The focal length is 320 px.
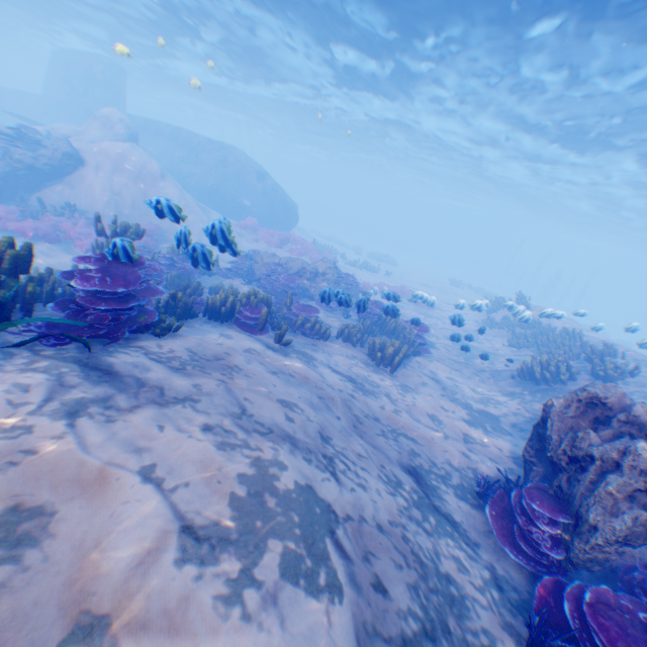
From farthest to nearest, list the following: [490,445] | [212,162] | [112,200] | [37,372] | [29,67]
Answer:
[29,67]
[212,162]
[112,200]
[490,445]
[37,372]

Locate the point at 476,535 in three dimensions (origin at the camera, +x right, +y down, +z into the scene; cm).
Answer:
(232, 321, 491)

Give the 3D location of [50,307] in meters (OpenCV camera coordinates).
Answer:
(-4.15, -0.24, 4.91)

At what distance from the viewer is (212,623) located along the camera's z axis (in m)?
1.92

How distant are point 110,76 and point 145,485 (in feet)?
139

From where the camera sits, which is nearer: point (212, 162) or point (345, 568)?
point (345, 568)

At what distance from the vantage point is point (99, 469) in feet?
8.27

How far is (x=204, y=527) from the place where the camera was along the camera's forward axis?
2.40 metres

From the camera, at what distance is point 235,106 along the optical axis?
139 feet

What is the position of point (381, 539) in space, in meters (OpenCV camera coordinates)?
(0.62, 2.30, 3.45)

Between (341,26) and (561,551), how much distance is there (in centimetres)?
2243

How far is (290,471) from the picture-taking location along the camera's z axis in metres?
3.38

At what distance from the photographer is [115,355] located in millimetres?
4430

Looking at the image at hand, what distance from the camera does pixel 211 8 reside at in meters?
19.0

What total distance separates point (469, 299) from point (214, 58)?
30.3 meters

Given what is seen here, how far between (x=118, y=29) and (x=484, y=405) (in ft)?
129

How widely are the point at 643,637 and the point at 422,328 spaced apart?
9.07 m

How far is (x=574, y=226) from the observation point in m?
53.0

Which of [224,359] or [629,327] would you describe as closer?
[224,359]

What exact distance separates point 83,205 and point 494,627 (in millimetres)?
19667

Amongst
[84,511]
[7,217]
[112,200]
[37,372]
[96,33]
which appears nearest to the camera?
[84,511]

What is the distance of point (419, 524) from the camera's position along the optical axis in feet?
14.2
